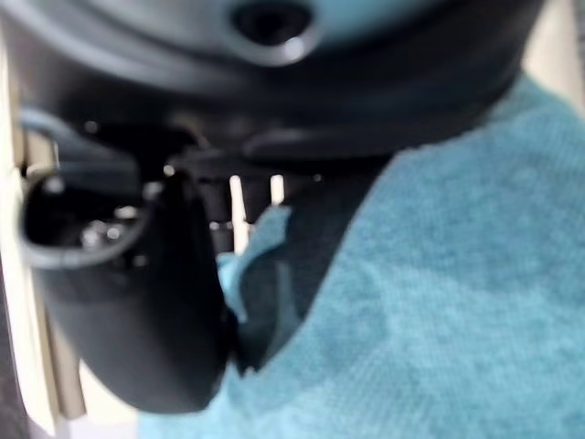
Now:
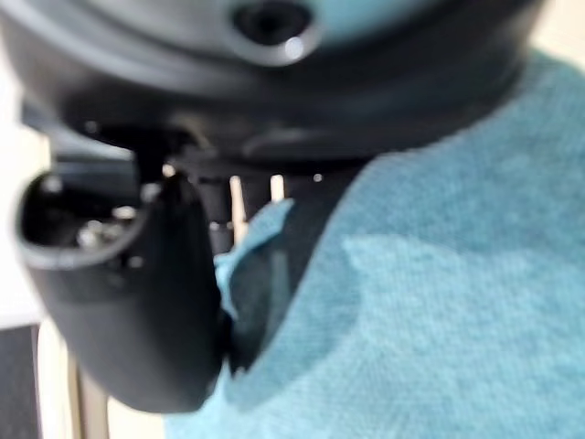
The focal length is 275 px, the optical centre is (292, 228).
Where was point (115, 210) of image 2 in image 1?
moved
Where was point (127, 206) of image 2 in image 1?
moved
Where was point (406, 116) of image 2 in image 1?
on the gripper
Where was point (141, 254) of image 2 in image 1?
on the gripper
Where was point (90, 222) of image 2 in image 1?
moved
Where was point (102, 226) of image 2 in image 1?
moved
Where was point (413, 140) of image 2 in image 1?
on the gripper
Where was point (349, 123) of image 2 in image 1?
on the gripper
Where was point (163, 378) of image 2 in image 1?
on the gripper
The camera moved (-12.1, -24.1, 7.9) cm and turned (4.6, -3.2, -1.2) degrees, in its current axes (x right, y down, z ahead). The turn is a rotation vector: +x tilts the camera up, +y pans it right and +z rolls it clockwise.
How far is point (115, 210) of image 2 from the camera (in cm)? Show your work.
Same point in image 1: it moved, so can't triangulate
Estimated depth ≈ 6.4 cm
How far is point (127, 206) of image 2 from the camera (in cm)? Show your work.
Same point in image 1: it moved, so can't triangulate
Estimated depth ≈ 6.3 cm
